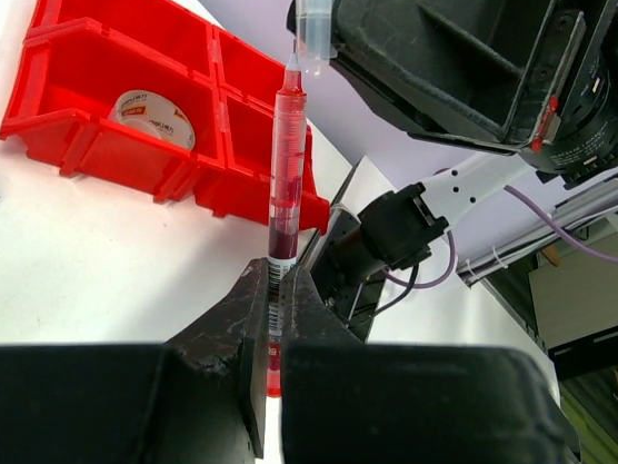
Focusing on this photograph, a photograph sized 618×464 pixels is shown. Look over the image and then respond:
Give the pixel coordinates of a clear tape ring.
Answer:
[155, 120]

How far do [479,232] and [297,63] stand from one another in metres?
0.774

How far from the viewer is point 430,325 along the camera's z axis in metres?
0.677

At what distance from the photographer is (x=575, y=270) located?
138.09 inches

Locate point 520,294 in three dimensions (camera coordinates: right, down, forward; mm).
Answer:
(1662, 489, 3462)

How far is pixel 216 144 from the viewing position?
0.424m

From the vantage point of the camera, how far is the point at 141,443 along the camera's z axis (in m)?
0.035

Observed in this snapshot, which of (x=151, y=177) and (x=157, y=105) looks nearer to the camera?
(x=151, y=177)

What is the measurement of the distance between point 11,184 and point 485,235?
739 millimetres

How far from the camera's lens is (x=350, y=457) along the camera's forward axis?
0.096ft

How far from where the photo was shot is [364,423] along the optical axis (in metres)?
0.030

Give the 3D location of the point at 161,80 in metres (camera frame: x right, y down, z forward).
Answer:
(-0.151, -0.155, 0.438)

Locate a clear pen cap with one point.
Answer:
[314, 5]

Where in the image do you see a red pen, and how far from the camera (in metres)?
(288, 167), 0.122 metres

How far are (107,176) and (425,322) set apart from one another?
494mm

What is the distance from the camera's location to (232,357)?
71 mm

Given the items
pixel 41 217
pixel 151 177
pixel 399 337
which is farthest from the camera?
pixel 399 337

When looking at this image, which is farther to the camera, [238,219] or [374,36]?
[238,219]

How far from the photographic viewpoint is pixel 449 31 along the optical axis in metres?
0.133

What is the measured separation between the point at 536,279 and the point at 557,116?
4.074 metres
